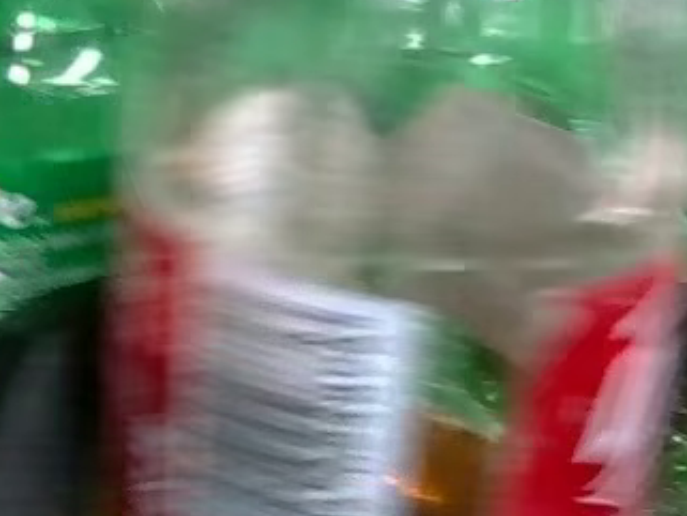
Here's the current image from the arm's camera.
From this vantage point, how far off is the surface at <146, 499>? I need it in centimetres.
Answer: roughly 7.3 centimetres
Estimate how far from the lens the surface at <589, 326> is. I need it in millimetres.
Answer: roughly 64 millimetres
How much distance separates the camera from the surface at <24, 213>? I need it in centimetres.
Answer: roughly 9.3 centimetres
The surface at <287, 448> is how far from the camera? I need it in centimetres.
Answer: roughly 6.4 centimetres
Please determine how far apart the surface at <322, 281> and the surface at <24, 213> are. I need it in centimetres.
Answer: roughly 4.7 centimetres
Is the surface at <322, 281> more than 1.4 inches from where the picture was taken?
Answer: yes
